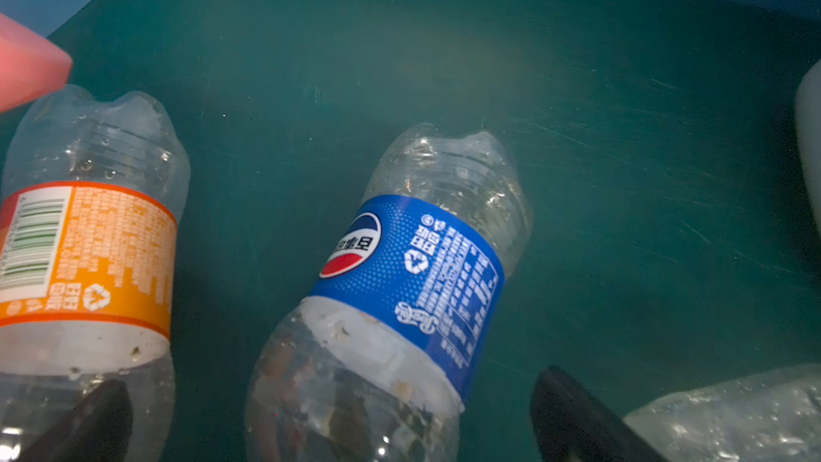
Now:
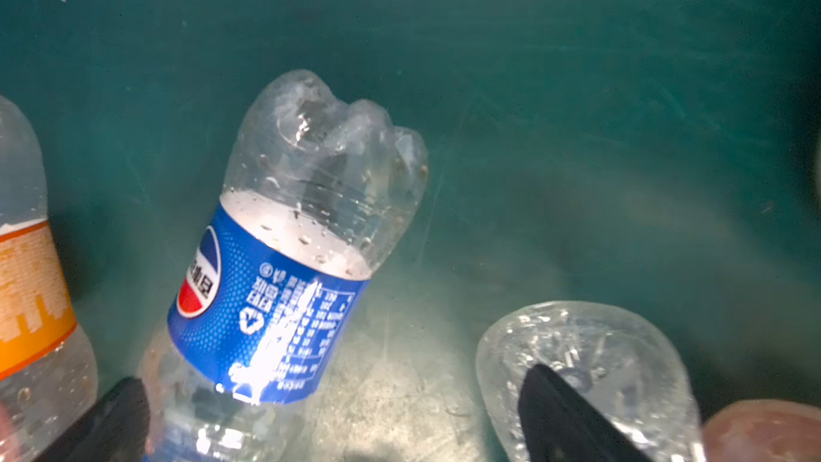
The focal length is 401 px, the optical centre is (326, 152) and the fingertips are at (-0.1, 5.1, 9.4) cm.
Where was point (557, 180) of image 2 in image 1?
[630, 282]
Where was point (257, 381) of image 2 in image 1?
[423, 325]
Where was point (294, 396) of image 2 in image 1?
[454, 374]
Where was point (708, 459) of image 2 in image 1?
out of view
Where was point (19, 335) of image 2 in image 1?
[148, 294]
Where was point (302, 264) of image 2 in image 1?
[459, 219]
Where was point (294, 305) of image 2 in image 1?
[454, 254]
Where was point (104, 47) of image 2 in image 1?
[245, 145]
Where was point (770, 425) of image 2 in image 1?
out of view
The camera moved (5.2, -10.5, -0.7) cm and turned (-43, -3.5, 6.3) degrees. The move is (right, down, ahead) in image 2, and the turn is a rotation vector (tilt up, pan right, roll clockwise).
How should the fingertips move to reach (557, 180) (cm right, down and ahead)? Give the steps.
Match in image 1: (630, 282)
Lens distortion: small
Corrected for the turn = (630, 282) rotated by (43, 3.5, -6.3) degrees = (695, -80)
Shift in y = -80 − 180 = -260 px
Pixels from centre = -80 − 152 = -232 px
Depth = (focal length × move down − pixels from centre × move ahead) ÷ shift = (401 × (-10.5) − (-232) × (-0.7)) ÷ (-260) = (-4210.5 − 162.4) ÷ (-260) = -4372.9 ÷ (-260) = 16.8 cm
Right of the camera = (x − centre x) × depth ÷ focal length = (557 − 326) × 16.8 ÷ 401 = 9.7 cm
Down from the camera = (y − centre y) × depth ÷ focal length = (180 − 152) × 16.8 ÷ 401 = 1.2 cm
Offset = (right, down, depth) − fingertips = (9.7, 1.2, 16.8) − (-0.1, 5.1, 9.4) = (9.8, -3.9, 7.4) cm
Would closing now pinch that exact spot? no
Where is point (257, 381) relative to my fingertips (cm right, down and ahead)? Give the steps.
Match in image 1: (423, 325)
Lens distortion: small
Corrected for the turn = (423, 325) rotated by (43, 3.5, -6.3) degrees = (450, -4)
Shift in y = -4 − 381 = -385 px
Pixels from centre = -4 − 152 = -156 px
Depth = (focal length × move down − pixels from centre × move ahead) ÷ shift = (401 × (-10.5) − (-156) × (-0.7)) ÷ (-385) = (-4210.5 − 109.2) ÷ (-385) = -4319.7 ÷ (-385) = 11.2 cm
Right of the camera ≈ -1.9 cm
Down from the camera ≈ 5.9 cm
Offset = (right, down, depth) − fingertips = (-1.9, 5.9, 11.2) − (-0.1, 5.1, 9.4) = (-1.8, 0.8, 1.8) cm
Would closing now pinch that exact spot? maybe
